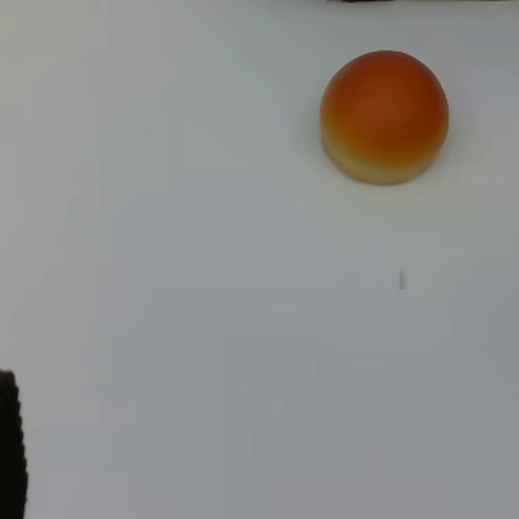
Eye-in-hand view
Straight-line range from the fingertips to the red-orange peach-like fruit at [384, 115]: 31.0 centimetres.
